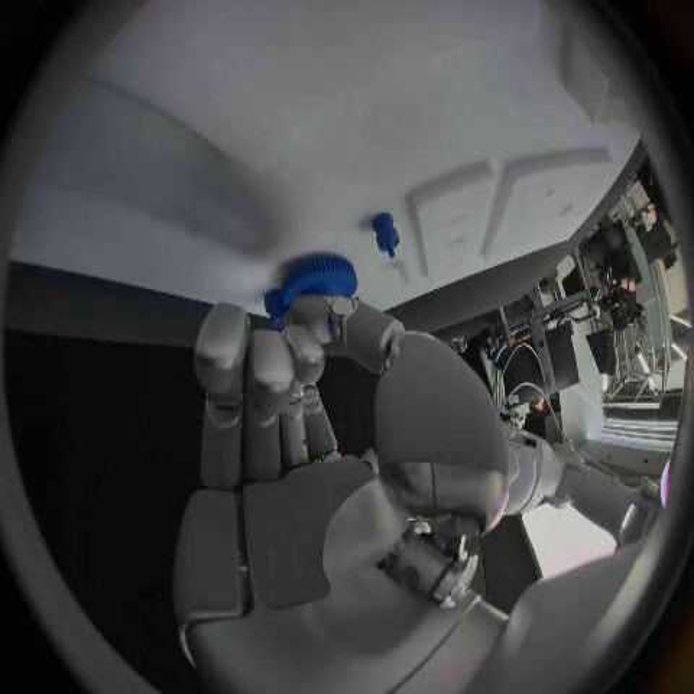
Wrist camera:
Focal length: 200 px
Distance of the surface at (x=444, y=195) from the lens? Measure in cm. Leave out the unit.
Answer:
8.6
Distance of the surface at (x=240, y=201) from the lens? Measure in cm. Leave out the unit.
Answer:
7.3
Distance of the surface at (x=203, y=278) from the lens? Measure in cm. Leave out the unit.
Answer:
11.2
